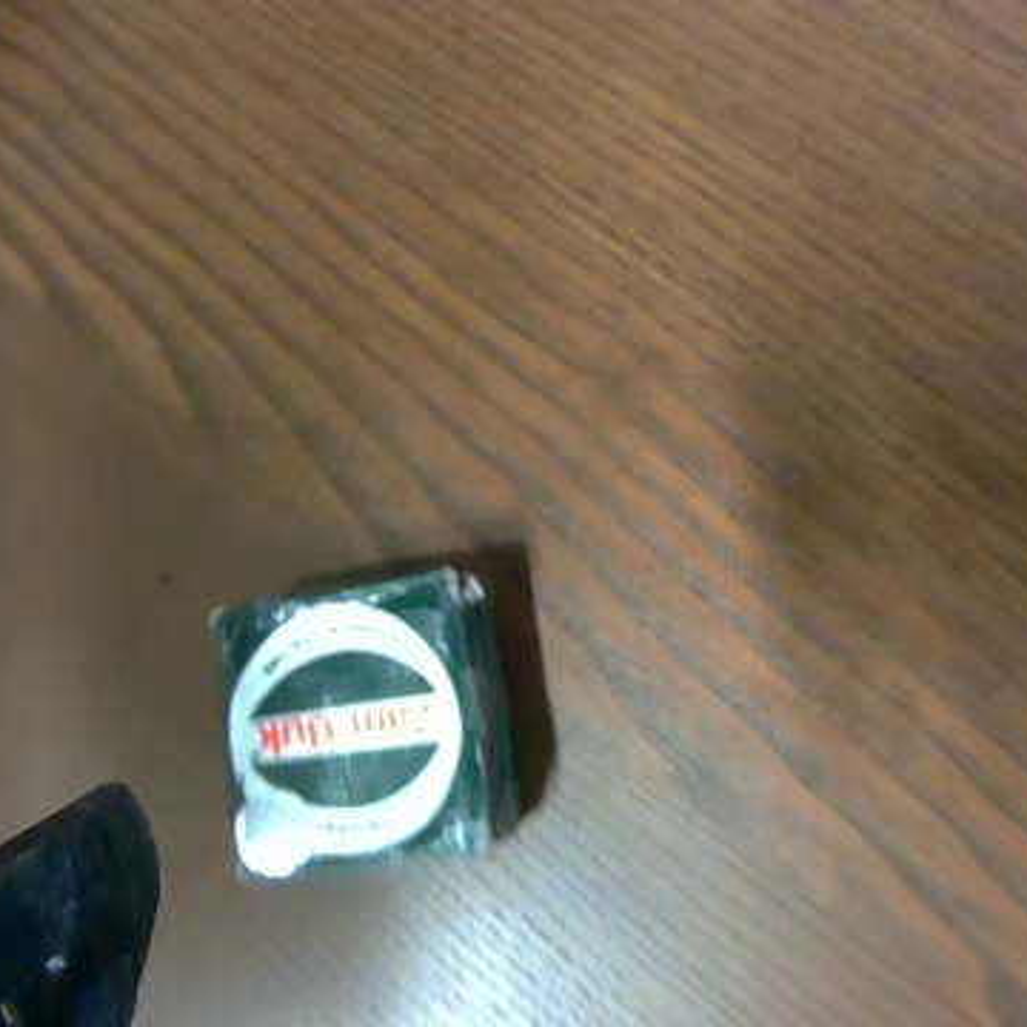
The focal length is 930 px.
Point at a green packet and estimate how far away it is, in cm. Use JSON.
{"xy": [372, 774], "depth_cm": 20.5}
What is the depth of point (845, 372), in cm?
22.1
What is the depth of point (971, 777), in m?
0.206
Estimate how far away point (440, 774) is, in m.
0.201
